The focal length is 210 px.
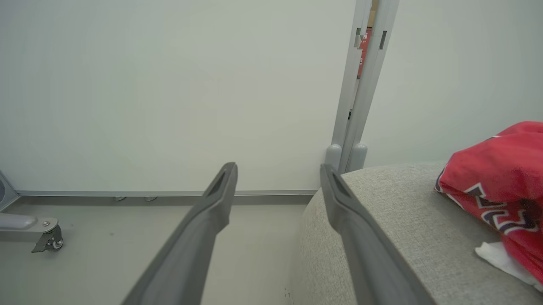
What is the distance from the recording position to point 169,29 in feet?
1.34

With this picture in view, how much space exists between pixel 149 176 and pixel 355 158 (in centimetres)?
57.3

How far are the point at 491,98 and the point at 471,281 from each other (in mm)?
602

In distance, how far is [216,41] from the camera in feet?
1.39

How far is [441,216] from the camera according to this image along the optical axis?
18.7 centimetres

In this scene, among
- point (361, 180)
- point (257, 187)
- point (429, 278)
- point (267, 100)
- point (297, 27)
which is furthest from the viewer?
point (257, 187)

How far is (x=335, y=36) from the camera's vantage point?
0.43 metres

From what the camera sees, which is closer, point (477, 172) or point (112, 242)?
point (477, 172)

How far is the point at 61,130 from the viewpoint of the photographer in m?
0.51

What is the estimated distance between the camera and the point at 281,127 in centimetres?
52.3

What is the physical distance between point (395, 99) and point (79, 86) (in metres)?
0.73

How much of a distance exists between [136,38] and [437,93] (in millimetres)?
683

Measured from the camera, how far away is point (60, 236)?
522 mm

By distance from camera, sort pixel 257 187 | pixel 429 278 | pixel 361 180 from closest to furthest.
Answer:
pixel 429 278
pixel 361 180
pixel 257 187

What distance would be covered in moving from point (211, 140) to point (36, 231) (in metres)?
0.49

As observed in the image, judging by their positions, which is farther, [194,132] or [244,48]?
[194,132]

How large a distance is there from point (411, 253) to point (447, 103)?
522mm

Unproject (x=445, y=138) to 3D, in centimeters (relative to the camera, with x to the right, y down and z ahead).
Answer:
(47.0, -8.2, 55.4)

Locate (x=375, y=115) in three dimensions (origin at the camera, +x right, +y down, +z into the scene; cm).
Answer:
(25.7, -13.3, 51.6)

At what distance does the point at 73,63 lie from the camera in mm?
432

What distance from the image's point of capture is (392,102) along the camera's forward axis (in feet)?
1.65

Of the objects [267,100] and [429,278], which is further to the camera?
[267,100]

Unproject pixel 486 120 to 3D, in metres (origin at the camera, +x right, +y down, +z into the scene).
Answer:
(0.566, -0.129, 0.527)
